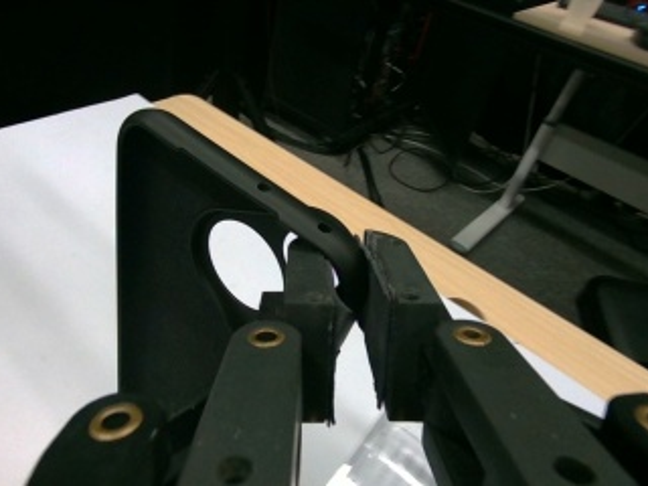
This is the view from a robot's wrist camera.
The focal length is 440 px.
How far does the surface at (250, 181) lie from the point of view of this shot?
93 mm

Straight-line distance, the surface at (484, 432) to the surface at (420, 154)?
1990 mm

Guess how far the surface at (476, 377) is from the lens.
61 mm

